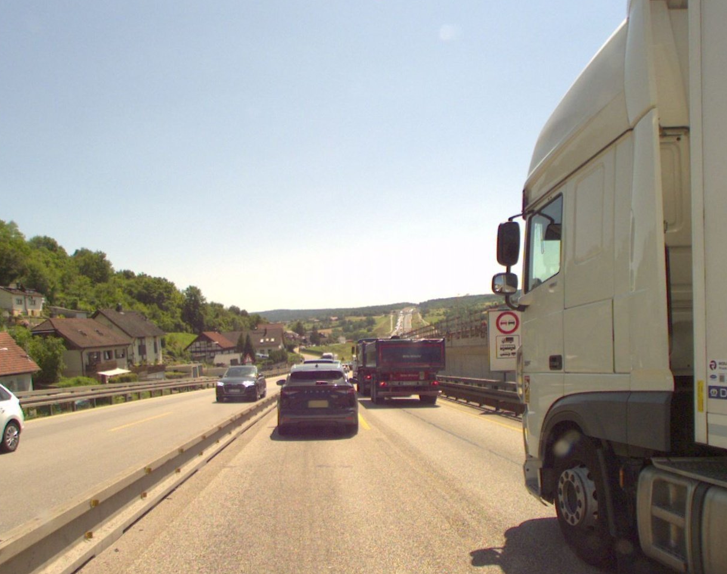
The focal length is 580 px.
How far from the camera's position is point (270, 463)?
8.87 m

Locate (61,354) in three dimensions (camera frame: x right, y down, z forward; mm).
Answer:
(-37404, 8134, 67757)

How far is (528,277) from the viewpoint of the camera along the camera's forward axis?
5.25 metres

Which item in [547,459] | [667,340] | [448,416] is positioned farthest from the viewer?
[448,416]

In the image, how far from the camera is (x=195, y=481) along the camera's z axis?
24.0 feet

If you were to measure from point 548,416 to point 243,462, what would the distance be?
5.53m

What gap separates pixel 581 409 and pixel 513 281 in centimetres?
140

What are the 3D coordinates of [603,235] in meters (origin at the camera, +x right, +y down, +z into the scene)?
(1.61, -0.32, 4.20)

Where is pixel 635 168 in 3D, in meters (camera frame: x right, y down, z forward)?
(1.64, -0.69, 3.85)

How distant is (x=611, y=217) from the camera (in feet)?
13.4

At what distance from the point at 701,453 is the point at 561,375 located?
166 cm

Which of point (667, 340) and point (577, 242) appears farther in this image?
point (577, 242)

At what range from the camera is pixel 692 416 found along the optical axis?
132 inches

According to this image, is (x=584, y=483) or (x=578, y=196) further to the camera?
(x=578, y=196)

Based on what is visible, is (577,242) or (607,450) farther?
(577,242)

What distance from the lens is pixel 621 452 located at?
3788 millimetres

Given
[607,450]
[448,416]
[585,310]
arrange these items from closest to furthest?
[607,450] < [585,310] < [448,416]

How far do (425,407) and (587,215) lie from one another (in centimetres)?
1634

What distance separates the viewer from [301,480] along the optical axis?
24.0 feet

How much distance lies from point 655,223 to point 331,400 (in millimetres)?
9165

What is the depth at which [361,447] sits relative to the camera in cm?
1055

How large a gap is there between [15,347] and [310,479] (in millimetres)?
65732

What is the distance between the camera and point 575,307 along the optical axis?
177 inches
